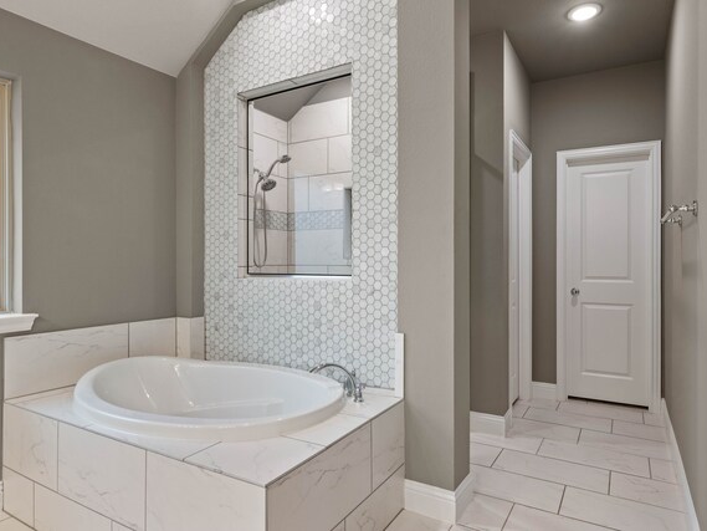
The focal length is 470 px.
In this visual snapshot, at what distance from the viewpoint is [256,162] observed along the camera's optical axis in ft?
9.51

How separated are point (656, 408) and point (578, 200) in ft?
5.68

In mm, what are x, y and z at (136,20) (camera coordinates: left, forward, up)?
(1197, 2543, 1347)

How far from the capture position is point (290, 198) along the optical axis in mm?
2838

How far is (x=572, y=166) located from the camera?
3.93 metres

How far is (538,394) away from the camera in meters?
4.03

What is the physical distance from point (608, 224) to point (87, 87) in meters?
3.81

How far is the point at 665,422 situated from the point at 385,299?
249 cm

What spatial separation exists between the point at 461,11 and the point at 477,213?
132 cm

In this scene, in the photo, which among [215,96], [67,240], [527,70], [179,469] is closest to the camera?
[179,469]

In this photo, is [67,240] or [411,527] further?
[67,240]

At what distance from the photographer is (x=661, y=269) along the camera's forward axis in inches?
143

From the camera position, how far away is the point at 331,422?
1.85m

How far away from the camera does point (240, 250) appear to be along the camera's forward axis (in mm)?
2882

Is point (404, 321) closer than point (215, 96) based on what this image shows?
Yes

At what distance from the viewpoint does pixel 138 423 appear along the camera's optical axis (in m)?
1.72

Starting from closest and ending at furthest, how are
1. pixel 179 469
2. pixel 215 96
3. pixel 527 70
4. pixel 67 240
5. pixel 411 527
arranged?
pixel 179 469
pixel 411 527
pixel 67 240
pixel 215 96
pixel 527 70

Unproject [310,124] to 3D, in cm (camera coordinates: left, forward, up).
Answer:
(25, 270, 81)

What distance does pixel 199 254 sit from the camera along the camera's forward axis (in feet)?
9.84

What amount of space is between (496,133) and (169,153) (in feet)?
6.96

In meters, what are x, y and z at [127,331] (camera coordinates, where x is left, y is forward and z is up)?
(1.33, 2.71, -0.39)

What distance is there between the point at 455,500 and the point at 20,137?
266 cm
